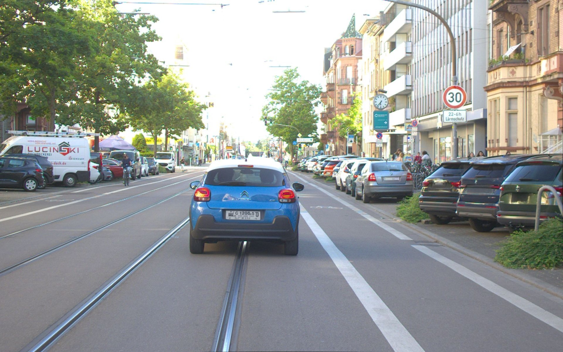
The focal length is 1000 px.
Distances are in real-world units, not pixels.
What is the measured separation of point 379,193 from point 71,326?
1018 inches

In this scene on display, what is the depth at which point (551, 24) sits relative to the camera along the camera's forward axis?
44.8 meters

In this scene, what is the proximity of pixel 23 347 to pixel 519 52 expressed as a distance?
44008 millimetres

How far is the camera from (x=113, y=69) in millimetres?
52336

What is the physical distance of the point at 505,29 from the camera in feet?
174

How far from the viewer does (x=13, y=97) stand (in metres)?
50.1

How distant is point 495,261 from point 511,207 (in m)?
2.69

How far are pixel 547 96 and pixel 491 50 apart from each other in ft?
47.4

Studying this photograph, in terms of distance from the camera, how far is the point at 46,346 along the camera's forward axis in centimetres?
815

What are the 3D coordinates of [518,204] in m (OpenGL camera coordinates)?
(4.25, -0.56, -17.91)

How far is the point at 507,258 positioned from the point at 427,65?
212ft

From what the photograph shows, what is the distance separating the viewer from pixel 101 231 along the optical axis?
66.2 ft

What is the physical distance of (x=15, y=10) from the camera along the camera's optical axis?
3800 cm

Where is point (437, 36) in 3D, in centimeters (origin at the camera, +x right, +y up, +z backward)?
(1179, 1009, -7509)

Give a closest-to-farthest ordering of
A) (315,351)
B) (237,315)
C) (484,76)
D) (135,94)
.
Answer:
(315,351) → (237,315) → (484,76) → (135,94)

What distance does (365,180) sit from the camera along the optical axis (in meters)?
37.6

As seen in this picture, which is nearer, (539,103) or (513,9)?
(539,103)

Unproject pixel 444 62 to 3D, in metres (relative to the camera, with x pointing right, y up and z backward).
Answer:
(11.89, 7.93, -72.65)

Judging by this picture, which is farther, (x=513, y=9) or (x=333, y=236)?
(x=513, y=9)

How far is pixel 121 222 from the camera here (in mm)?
22861

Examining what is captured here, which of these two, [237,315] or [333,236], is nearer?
[237,315]

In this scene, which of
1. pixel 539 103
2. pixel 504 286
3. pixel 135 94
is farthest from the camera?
pixel 135 94

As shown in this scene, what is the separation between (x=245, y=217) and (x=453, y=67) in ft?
184
